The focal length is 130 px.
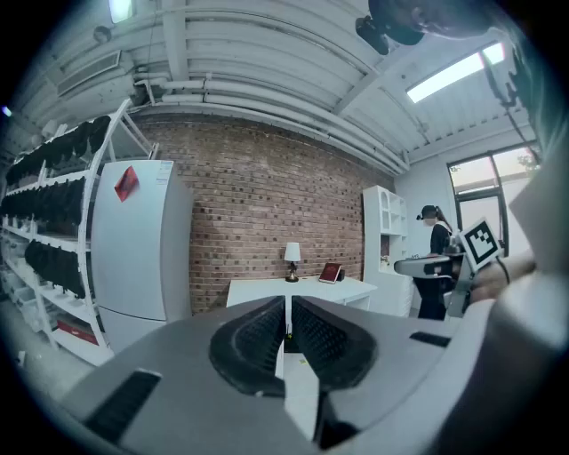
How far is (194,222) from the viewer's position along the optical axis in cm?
105.9

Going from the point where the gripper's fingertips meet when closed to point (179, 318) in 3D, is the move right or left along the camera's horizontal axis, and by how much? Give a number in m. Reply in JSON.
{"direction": "left", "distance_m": 0.725}

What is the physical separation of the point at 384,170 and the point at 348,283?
235.4cm

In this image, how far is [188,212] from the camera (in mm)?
929

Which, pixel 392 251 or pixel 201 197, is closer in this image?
pixel 201 197

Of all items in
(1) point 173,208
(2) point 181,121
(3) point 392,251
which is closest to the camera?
(1) point 173,208

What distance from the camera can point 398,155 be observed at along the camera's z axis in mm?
2003

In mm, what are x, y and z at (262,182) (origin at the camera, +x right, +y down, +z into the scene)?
(-245, -470, 1313)

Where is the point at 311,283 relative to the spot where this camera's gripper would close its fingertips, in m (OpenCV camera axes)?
(0.221, 0.457, 1.054)

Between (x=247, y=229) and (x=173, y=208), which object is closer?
(x=173, y=208)

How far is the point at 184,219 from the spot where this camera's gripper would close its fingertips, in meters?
1.05

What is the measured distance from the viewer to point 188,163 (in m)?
1.05

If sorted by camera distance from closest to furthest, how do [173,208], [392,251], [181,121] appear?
[173,208] < [181,121] < [392,251]

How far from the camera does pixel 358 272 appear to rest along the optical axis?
5.658 ft

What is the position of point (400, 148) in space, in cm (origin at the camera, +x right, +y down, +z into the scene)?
(213.3, -149.7, 183.2)

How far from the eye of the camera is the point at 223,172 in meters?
1.17

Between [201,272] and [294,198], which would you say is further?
[294,198]

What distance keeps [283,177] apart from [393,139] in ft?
6.94

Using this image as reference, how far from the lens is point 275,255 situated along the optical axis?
1.31m

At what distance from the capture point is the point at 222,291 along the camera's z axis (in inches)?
43.51

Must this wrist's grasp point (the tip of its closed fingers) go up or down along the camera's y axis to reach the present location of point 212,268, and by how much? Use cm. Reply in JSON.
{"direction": "down", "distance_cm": 31.3}

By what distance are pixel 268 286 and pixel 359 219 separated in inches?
60.16

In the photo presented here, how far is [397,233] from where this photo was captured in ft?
5.69

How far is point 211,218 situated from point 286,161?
39.72 inches

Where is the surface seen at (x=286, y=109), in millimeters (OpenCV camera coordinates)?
(0, -1266, 1146)

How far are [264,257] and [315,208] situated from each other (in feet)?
2.59

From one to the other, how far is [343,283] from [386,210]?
1209mm
